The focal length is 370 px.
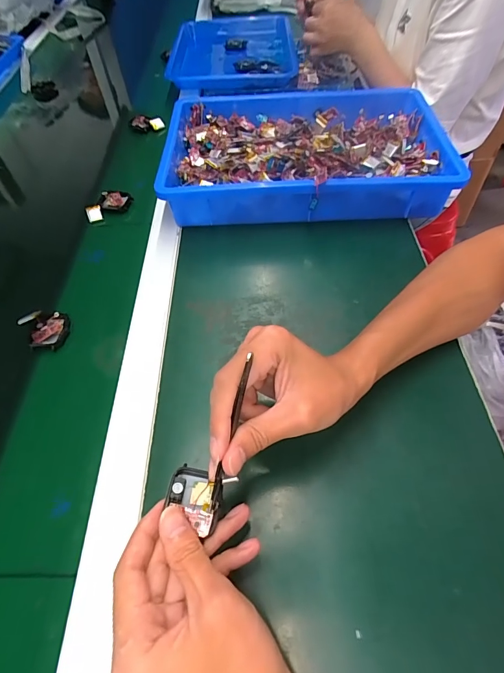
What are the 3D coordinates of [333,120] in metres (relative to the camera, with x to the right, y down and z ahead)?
(0.109, -0.288, 0.495)

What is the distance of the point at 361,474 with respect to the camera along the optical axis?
309 mm

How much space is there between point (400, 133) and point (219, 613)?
0.575 metres

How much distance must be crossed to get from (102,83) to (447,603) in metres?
1.696

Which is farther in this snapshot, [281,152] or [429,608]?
[281,152]

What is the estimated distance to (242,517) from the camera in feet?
0.849

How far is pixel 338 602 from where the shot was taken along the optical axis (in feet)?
0.846

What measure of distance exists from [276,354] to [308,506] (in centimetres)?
13.7

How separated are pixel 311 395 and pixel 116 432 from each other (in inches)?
17.41

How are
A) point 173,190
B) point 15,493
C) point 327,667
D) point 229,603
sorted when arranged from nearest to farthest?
1. point 229,603
2. point 327,667
3. point 15,493
4. point 173,190

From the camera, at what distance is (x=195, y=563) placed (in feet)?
0.720

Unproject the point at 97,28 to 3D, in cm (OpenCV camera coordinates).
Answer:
(-44.0, -87.7, 105.5)

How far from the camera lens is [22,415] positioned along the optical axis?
1.131 feet

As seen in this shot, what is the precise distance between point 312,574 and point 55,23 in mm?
1504

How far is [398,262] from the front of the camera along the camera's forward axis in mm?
433

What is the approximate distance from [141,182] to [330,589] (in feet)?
5.913

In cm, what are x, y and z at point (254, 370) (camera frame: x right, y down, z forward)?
(0.2, 2.3, 24.9)

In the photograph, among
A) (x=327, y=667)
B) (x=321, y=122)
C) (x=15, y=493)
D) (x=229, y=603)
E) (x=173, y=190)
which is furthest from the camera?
(x=321, y=122)

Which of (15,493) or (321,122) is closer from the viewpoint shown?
(15,493)

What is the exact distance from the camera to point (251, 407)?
0.890 feet

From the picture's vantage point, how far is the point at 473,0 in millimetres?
539

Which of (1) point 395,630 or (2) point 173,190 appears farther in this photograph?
(2) point 173,190

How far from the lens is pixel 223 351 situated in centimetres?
38.0
